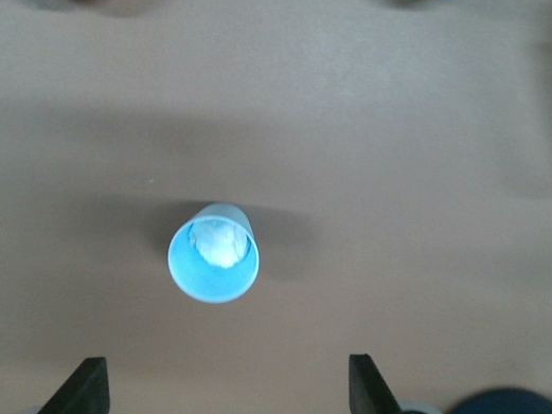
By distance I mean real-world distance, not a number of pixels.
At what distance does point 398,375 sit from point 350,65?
0.343m

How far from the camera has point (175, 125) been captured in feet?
1.266

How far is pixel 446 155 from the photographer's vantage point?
0.399 m

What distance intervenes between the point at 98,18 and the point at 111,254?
0.749ft

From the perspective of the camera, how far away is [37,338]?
1.473 ft

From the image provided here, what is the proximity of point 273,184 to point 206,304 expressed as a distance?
0.498 ft

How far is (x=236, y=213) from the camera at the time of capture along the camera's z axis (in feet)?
1.279

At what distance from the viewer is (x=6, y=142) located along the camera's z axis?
1.267 ft

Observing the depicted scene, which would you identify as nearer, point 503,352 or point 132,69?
point 132,69

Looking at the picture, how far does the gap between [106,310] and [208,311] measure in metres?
0.113

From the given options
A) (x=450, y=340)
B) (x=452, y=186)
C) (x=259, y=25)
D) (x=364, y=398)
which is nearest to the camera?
(x=364, y=398)

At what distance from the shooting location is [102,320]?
44.4 centimetres

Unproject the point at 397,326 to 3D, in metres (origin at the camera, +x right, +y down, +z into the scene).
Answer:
(0.133, 0.131, 0.452)

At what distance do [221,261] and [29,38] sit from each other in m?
0.271

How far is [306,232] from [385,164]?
0.332 ft

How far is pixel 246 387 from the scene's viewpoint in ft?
1.548

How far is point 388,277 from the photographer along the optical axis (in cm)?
43.5

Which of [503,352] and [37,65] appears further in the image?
[503,352]

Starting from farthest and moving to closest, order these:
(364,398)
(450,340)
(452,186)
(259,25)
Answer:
(450,340) > (452,186) > (259,25) > (364,398)

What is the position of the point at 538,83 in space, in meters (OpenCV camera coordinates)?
(0.239, -0.113, 0.382)

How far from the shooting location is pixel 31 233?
0.413 metres

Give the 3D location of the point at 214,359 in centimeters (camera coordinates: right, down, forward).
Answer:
(-7.0, 17.3, 46.0)

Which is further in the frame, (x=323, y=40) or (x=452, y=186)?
(x=452, y=186)
